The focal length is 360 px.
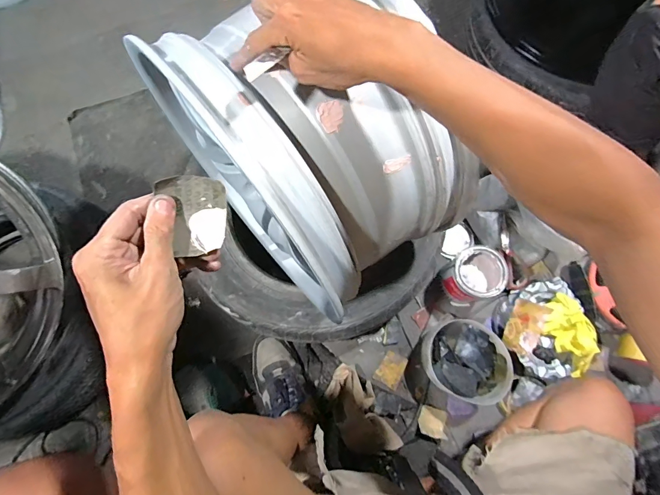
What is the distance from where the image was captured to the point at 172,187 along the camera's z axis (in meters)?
0.29

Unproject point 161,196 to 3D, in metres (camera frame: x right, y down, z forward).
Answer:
(-0.132, -0.040, 0.282)

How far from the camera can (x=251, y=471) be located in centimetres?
34.1

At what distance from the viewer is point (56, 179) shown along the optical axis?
2.873 ft

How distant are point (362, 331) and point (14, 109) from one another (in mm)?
1091

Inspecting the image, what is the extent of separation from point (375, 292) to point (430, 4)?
0.85 m

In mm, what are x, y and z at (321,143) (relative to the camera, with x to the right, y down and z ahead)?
(-8, -108, 372)

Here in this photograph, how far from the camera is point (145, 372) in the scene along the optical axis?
24.5 cm

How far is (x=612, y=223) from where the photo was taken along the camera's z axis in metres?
0.27

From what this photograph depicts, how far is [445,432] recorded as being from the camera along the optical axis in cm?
75.9

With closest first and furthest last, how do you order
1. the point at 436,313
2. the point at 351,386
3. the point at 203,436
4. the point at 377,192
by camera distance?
the point at 203,436 < the point at 377,192 < the point at 351,386 < the point at 436,313

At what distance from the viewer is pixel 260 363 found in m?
0.76

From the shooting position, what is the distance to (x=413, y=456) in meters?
0.72

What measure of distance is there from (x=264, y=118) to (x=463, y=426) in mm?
735

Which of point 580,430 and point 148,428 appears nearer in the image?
point 148,428

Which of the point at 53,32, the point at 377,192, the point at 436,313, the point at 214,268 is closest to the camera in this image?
the point at 214,268

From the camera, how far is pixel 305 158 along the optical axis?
0.37 m

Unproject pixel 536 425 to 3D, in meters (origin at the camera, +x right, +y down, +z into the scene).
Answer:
(0.346, 0.298, 0.604)

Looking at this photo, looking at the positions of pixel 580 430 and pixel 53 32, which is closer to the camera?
pixel 580 430

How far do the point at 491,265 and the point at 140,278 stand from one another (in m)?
0.71

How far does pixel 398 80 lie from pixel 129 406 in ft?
1.01

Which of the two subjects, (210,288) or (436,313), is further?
(436,313)

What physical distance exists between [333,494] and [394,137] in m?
0.44
